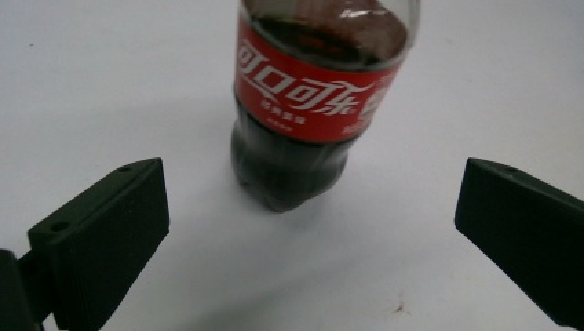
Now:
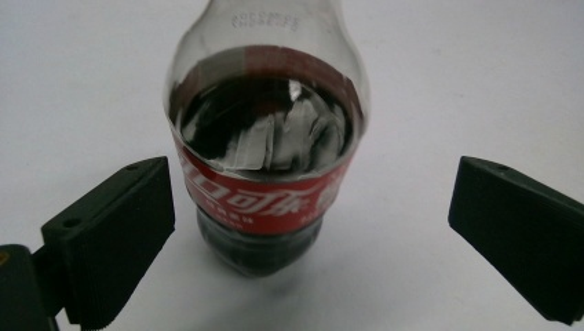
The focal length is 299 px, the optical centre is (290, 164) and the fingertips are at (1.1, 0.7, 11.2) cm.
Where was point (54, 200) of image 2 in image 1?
[85, 129]
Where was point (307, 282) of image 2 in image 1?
[326, 220]
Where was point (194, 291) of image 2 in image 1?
[219, 219]
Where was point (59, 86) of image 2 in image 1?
[89, 31]
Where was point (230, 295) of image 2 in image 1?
[252, 225]
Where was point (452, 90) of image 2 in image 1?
[461, 75]
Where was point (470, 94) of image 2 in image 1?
[477, 80]
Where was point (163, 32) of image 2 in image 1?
out of view
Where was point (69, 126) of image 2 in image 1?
[99, 66]
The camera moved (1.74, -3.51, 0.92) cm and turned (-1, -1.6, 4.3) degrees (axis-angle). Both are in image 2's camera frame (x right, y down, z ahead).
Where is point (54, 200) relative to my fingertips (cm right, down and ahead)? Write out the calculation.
Match in image 1: (85, 129)
Lens distortion: small
With the camera's turn undone = (85, 129) rotated by (1, 1.6, -4.3) degrees = (95, 139)
Disparity in y = 139 − 200 = -61 px
Pixels from centre = 139 − 164 = -25 px
Depth = (focal length × move down − pixels from centre × move ahead) ÷ disparity = (299 × (-3.51) − (-25) × 0.92) ÷ (-61) = (-1049.49 − (-23)) ÷ (-61) = -1026.49 ÷ (-61) = 16.8 cm
Right of the camera ≈ -13.4 cm
Down from the camera ≈ 2.0 cm
Offset = (right, down, depth) − fingertips = (-13.4, 2.0, 16.8) − (1.1, 0.7, 11.2) = (-14.5, 1.3, 5.6) cm
Between the fingers? no
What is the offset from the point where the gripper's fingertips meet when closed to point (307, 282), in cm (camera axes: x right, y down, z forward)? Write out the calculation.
Match in image 1: (326, 220)
Lens distortion: small
With the camera's turn undone = (326, 220) rotated by (1, 1.6, -4.3) degrees = (338, 212)
Disparity in y = 212 − 282 = -70 px
Pixels from centre = 212 − 164 = 48 px
Depth = (focal length × move down − pixels from centre × move ahead) ÷ disparity = (299 × (-3.51) − 48 × 0.92) ÷ (-70) = (-1049.49 − 44.16) ÷ (-70) = -1093.65 ÷ (-70) = 15.6 cm
Right of the camera = (x − centre x) × depth ÷ focal length = (307 − 290) × 15.6 ÷ 299 = 0.9 cm
Down from the camera = (y − centre y) × depth ÷ focal length = (282 − 164) × 15.6 ÷ 299 = 6.2 cm
Offset = (right, down, depth) − fingertips = (0.9, 6.2, 15.6) − (1.1, 0.7, 11.2) = (-0.2, 5.5, 4.4) cm
Between the fingers? no
